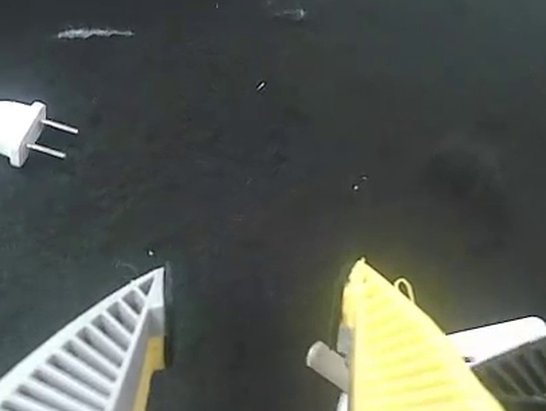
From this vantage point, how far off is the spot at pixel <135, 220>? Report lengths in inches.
8.6 inches
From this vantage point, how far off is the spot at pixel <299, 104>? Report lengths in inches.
10.6 inches
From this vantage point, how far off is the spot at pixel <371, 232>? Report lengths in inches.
9.3 inches
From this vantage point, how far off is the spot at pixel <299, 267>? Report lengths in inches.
8.7 inches
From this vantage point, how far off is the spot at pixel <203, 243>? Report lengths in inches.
8.6 inches
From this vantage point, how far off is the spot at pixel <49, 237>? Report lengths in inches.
8.2 inches
